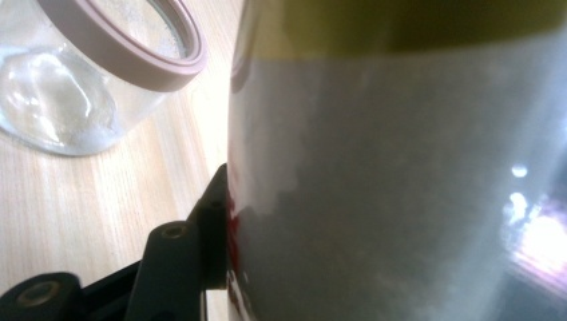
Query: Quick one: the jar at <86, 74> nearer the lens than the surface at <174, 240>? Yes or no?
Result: No.
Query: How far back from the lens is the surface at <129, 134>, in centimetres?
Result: Estimated at 21.2 cm.
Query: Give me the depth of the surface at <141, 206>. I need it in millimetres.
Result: It's 195 mm away.
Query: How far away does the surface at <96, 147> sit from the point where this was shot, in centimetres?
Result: Maybe 18.5 cm.
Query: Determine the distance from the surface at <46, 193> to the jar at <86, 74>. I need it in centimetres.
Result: I get 7.1 cm.
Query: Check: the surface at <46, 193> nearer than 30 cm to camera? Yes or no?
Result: Yes.
